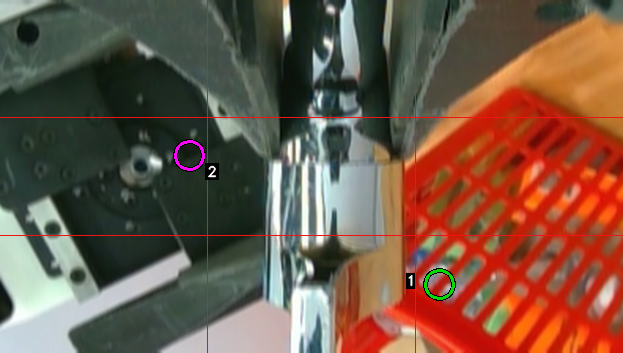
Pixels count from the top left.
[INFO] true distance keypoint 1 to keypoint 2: 0.214 metres
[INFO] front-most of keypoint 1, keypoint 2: keypoint 2
